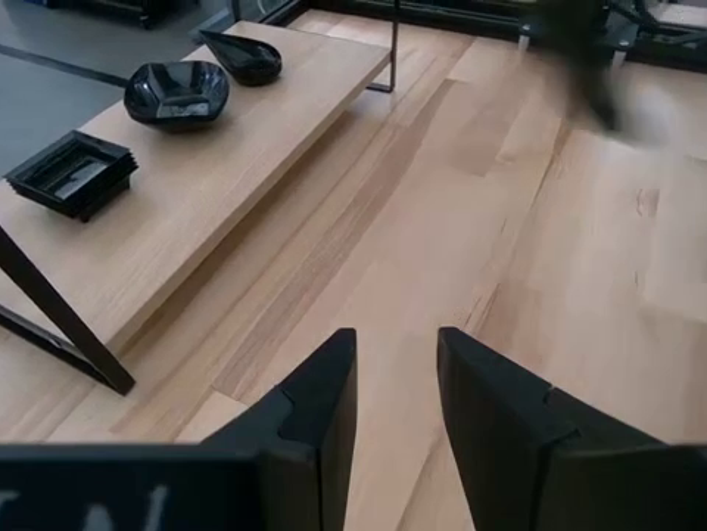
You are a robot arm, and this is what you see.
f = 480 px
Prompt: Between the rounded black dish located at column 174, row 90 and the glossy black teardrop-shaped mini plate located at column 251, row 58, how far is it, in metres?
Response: 0.084

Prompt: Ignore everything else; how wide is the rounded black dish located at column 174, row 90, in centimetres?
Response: 8.6

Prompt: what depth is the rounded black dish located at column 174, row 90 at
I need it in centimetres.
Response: 40.0

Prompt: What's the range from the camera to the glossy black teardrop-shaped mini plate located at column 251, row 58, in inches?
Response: 17.5

